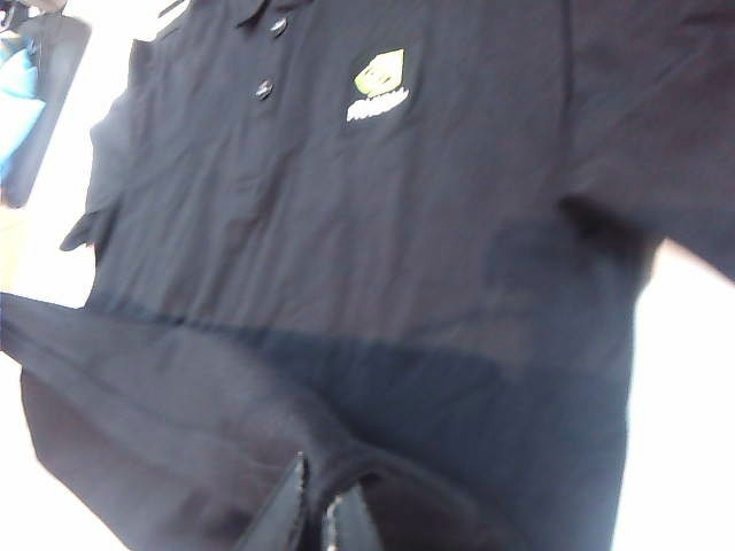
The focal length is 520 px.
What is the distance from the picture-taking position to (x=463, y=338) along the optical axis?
220 millimetres

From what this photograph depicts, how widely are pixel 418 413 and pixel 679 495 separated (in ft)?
0.331

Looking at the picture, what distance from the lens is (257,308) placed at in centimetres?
32.1

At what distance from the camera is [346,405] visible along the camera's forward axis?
0.252 m

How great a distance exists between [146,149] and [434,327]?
0.400 metres

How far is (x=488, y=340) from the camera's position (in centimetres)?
21.2

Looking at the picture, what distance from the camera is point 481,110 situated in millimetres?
240

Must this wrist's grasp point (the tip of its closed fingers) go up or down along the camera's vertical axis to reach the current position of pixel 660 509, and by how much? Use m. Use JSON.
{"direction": "down", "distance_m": 0.034}

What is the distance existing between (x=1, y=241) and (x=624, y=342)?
0.820 metres

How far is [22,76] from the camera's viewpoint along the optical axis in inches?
28.40

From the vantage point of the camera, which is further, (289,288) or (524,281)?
(289,288)

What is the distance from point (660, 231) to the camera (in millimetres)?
174

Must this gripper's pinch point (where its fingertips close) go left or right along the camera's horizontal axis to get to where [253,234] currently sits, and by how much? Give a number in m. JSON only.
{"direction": "left", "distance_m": 0.071}

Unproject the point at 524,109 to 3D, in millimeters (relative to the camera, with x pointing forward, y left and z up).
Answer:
(224, -64, 70)

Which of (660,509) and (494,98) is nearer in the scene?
(660,509)

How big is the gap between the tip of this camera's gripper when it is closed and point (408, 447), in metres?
0.135

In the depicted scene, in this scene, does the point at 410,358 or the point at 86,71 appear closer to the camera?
the point at 410,358

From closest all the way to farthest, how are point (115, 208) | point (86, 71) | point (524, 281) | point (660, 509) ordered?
point (660, 509)
point (524, 281)
point (115, 208)
point (86, 71)

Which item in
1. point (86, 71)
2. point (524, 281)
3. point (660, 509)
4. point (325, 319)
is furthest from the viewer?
point (86, 71)

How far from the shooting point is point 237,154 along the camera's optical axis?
38.4 centimetres

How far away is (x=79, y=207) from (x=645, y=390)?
62.2cm

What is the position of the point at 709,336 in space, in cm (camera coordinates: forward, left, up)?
(16.0, -10.2, -1.9)

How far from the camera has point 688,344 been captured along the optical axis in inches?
6.42

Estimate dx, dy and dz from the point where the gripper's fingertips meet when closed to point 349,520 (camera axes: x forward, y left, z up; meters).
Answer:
(-0.016, -0.005, 0.000)

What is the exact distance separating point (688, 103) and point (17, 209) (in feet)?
2.776

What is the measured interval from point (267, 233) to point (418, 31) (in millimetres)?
150

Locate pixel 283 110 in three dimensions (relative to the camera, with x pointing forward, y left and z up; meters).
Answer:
(0.355, 0.062, 0.111)
